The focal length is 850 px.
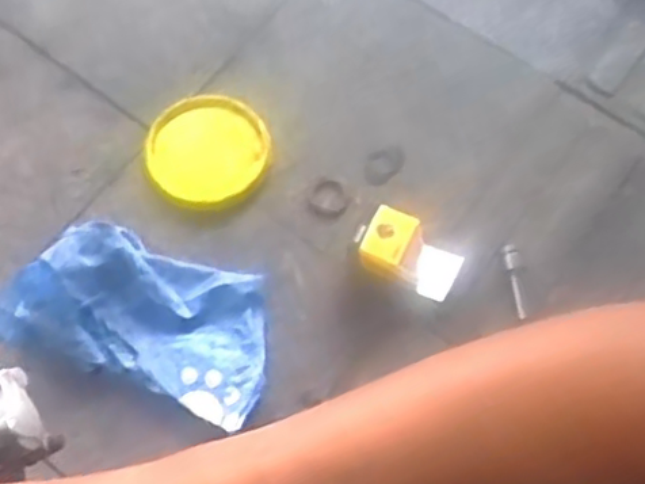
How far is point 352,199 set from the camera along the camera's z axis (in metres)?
0.814

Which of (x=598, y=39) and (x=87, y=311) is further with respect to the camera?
(x=598, y=39)

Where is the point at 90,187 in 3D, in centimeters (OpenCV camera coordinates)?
(-22.7, -5.3, 82.4)

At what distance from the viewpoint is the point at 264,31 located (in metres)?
0.892

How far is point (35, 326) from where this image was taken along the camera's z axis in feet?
2.429

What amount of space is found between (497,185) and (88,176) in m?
0.401

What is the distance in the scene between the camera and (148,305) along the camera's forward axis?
748 millimetres

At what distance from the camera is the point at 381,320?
0.769 metres

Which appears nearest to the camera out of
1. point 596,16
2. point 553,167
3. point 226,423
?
point 226,423

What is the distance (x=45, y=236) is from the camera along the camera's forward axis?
0.807m

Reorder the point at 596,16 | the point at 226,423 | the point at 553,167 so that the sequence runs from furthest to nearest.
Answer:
the point at 596,16, the point at 553,167, the point at 226,423

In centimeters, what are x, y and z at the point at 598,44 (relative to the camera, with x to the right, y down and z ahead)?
(28.2, -20.3, 88.1)

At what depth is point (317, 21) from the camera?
0.893 meters

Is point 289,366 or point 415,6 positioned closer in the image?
point 289,366

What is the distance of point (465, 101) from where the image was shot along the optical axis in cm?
83.6

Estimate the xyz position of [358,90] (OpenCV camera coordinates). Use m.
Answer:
(0.036, -0.154, 0.863)

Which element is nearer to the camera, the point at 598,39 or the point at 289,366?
the point at 289,366

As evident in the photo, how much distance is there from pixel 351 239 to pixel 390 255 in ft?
0.155

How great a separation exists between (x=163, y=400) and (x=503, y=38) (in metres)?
0.512

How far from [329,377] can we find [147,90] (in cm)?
35.1

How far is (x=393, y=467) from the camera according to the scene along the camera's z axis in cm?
33.7

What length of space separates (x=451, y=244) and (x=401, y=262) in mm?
94

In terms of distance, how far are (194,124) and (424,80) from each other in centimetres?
23.3
